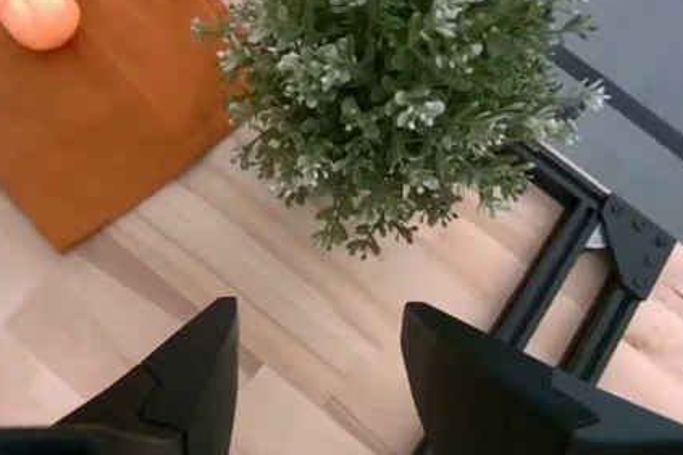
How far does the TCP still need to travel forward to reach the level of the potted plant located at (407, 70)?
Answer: 14.7 centimeters.
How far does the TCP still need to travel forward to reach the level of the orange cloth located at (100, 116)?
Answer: 30.2 centimeters.
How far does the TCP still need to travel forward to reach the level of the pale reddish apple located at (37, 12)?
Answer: 30.5 centimeters.
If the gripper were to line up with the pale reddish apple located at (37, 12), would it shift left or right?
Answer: Left.
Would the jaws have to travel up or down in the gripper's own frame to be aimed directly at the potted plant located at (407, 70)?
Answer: Up.
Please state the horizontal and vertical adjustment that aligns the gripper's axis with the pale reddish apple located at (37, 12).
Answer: 17.2 centimeters left; 7.3 centimeters up.
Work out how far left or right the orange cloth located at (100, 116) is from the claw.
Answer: 13.4 centimeters left.
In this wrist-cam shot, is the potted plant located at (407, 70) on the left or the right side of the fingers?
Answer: Right.
